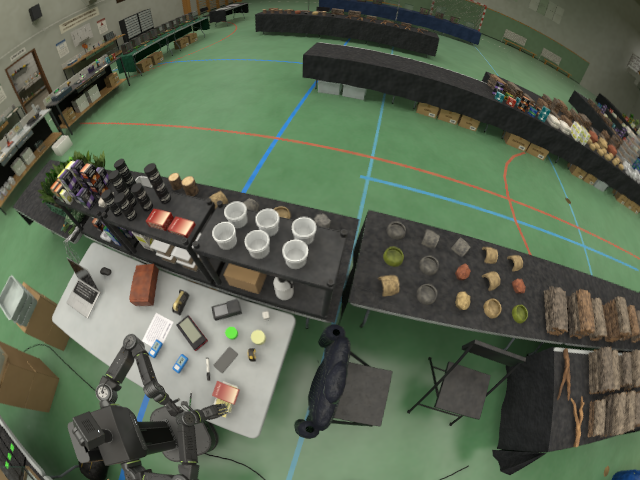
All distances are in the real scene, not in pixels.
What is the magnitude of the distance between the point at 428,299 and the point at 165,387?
1.697m

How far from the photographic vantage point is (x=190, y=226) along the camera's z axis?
1297 mm

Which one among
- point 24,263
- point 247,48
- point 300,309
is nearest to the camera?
point 300,309

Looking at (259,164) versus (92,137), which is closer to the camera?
(259,164)

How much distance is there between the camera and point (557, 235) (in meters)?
2.992

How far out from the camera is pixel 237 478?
1505 mm

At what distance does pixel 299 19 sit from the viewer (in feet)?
20.603

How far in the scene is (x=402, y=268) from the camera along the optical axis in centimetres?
177.5

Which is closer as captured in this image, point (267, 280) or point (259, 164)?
point (267, 280)

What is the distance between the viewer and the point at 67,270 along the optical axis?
2.344 metres

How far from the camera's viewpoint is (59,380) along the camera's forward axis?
165.7 cm

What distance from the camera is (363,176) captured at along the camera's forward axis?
3.300 meters

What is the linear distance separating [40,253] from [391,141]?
17.544 feet

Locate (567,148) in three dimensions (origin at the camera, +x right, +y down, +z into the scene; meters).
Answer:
(4.711, -1.742, 3.552)

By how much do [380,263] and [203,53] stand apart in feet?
25.408

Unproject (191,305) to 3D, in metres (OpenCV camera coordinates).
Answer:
(-0.798, 0.407, 1.557)

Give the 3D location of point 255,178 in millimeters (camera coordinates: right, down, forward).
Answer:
(-775, -739, 3201)

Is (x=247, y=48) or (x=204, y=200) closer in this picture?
(x=204, y=200)

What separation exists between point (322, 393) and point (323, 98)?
4.520m

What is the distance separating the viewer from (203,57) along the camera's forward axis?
579.8 centimetres

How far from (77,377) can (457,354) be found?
367.5 cm

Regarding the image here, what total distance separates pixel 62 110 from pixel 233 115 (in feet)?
14.917

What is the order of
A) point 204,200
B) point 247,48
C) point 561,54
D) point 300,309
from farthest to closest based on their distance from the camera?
1. point 561,54
2. point 247,48
3. point 300,309
4. point 204,200
